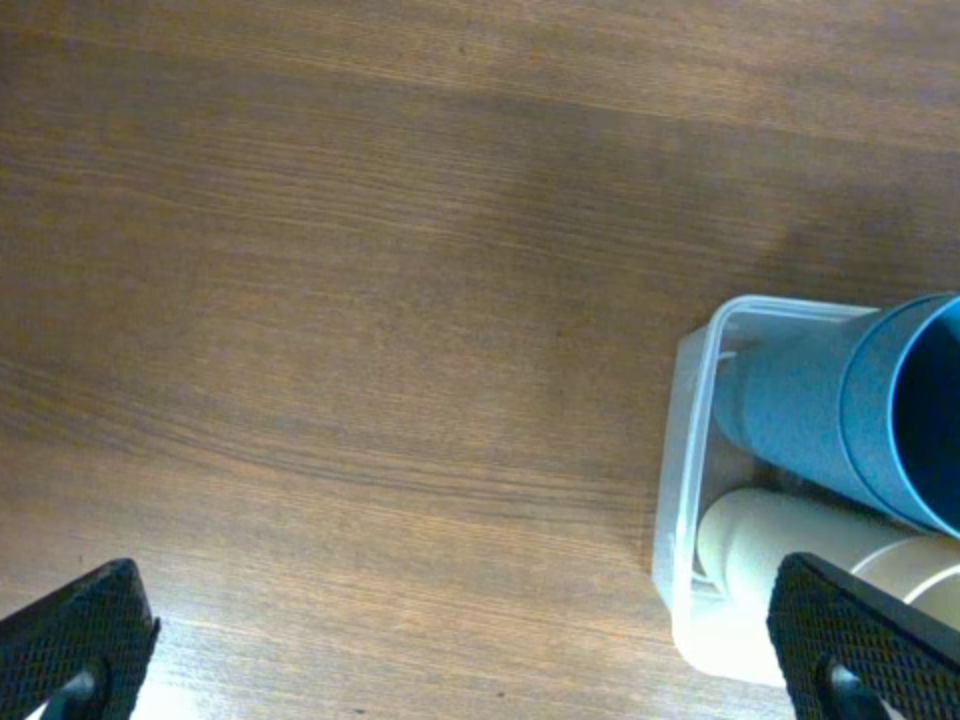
| claw tip to the blue cup distance | 29.5 cm |
